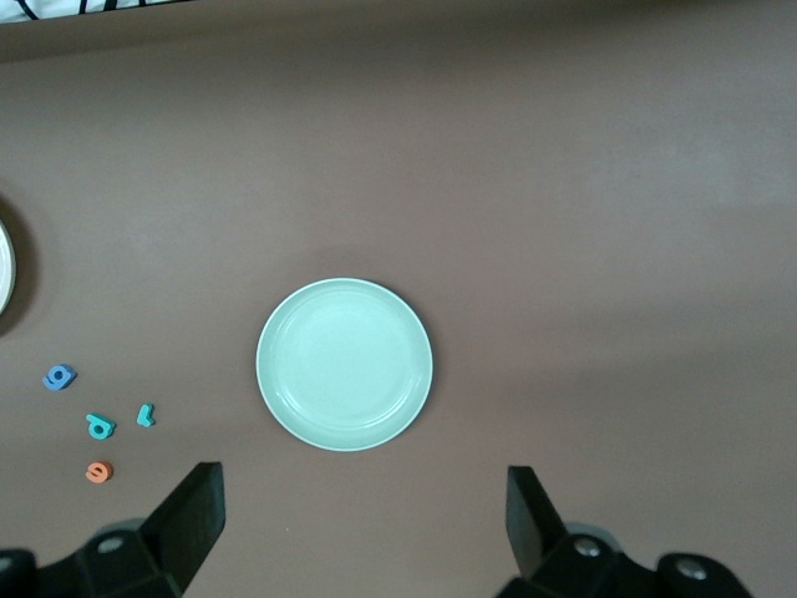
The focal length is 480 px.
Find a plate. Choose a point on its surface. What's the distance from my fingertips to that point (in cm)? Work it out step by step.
Where the fingertips would meet: pixel (369, 476), depth ≈ 16.4 cm
Plate: pixel (344, 349), depth ≈ 56.1 cm
Forward = object depth − fingertip depth = 56.1 − 16.4 = 39.7 cm
Right of the fingertips ≈ -5.6 cm
Down from the fingertips ≈ -0.3 cm
Straight-line distance = √(forward² + right² + down²) = √(39.7² + (-5.6)² + (-0.3)²) = 40.1 cm
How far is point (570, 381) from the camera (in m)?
0.566
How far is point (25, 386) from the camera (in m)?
0.577
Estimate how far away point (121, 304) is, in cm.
56.5
